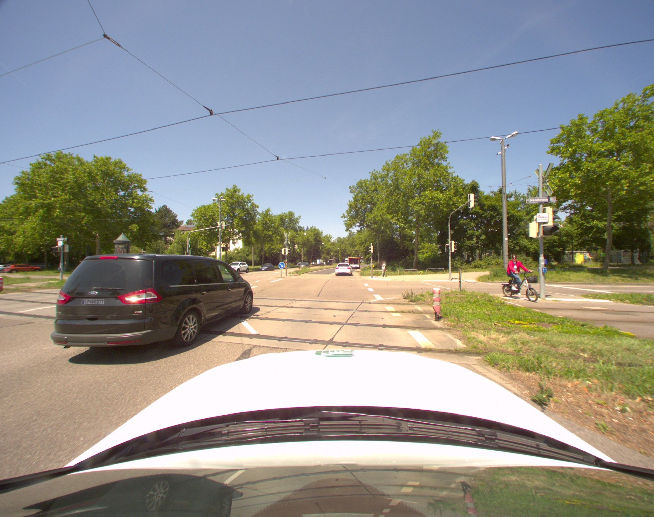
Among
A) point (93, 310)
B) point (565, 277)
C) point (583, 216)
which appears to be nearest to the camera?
point (93, 310)

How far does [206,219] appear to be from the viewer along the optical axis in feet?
122

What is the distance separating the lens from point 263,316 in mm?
7000

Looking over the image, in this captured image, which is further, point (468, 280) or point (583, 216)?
point (583, 216)

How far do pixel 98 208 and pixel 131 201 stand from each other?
12.6ft

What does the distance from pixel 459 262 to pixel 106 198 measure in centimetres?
4458

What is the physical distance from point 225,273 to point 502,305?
8.75m

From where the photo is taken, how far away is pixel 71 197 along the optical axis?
96.6 feet

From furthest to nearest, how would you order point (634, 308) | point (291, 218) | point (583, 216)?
point (291, 218) → point (583, 216) → point (634, 308)

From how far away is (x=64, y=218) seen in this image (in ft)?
98.1

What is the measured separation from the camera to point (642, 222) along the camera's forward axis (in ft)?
86.3

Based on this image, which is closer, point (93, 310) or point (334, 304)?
point (93, 310)

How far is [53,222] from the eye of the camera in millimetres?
32671

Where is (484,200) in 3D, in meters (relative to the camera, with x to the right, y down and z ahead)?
(17.81, -6.50, 28.49)

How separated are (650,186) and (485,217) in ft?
59.6

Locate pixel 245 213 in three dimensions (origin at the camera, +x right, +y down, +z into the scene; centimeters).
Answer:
(-1468, -724, 4157)

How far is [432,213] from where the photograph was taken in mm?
29041

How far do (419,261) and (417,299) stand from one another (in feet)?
82.4

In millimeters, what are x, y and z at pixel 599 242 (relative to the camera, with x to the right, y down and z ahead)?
(30866, -1697, 28179)

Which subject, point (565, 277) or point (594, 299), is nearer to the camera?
point (594, 299)

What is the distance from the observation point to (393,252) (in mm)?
40774

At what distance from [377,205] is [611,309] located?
2736cm

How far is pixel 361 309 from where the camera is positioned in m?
7.67
